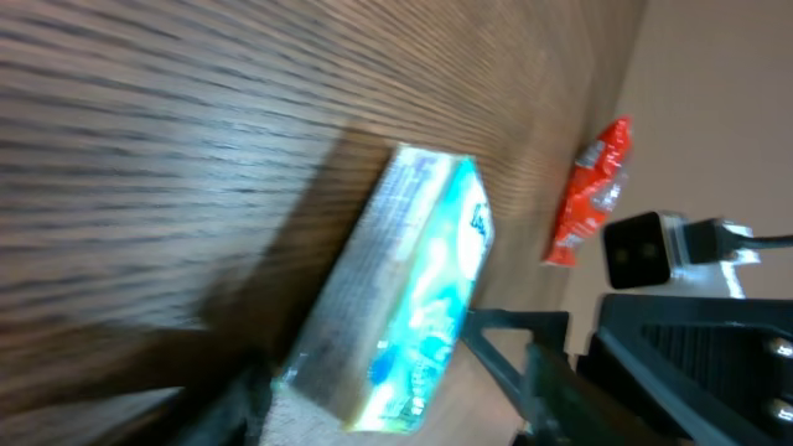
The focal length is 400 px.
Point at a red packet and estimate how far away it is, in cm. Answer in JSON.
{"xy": [599, 175], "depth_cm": 38.7}
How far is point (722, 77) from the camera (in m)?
0.535
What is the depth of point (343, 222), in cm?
11.2
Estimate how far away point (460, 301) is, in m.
0.122
